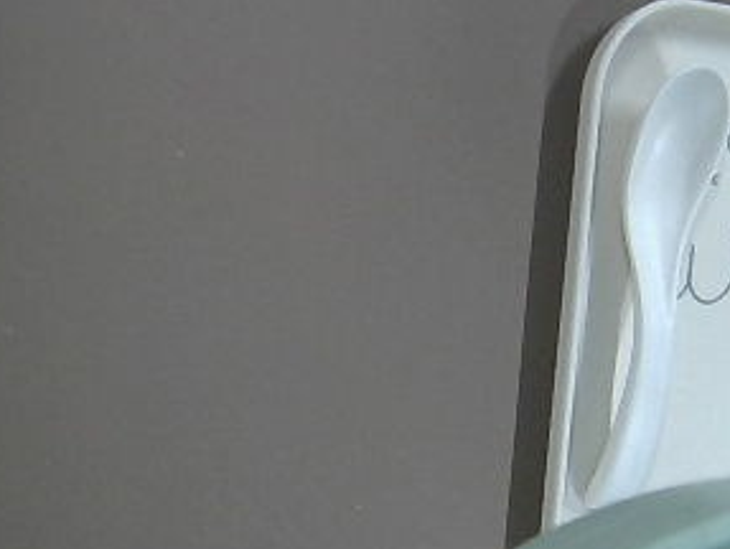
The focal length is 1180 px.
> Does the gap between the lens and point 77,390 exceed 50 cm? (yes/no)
No
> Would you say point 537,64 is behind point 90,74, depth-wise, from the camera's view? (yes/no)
Yes
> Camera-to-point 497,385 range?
Approximately 39.0 cm
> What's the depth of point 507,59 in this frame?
Approximately 38.2 cm
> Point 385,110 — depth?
Approximately 36.1 cm
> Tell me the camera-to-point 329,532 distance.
Approximately 36.2 cm
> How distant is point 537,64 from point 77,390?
Approximately 17.9 cm
